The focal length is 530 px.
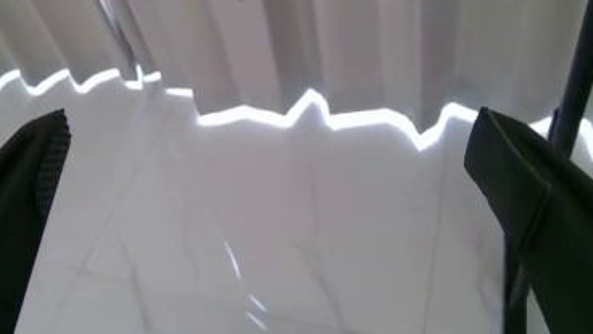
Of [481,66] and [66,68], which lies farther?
[66,68]

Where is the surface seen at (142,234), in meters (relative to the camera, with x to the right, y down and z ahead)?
(-0.365, 0.161, 1.207)

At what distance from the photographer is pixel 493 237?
1.10m

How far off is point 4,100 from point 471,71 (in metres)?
1.38

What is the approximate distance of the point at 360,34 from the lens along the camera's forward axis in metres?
1.18

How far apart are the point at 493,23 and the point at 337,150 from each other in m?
0.43

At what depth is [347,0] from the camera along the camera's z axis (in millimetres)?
1124

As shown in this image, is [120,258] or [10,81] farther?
[10,81]

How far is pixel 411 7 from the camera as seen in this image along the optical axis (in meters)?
1.09

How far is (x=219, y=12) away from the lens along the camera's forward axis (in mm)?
1174

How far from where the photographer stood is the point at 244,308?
1.07m

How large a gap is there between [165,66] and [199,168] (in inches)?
12.86

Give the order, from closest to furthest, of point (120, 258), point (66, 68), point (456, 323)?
point (456, 323) < point (120, 258) < point (66, 68)

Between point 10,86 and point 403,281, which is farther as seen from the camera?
point 10,86

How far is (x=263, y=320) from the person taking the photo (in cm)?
104.9

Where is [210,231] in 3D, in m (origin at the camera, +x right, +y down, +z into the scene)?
(-0.200, 0.148, 1.190)

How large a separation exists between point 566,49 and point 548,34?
0.05m

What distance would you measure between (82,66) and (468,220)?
117.0cm

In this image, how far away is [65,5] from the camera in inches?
53.84

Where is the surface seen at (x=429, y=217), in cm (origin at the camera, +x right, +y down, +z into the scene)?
(27.4, 10.4, 114.7)

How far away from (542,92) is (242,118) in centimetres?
69.8

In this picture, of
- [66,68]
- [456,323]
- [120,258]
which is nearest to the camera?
[456,323]

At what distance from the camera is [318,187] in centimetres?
122.7
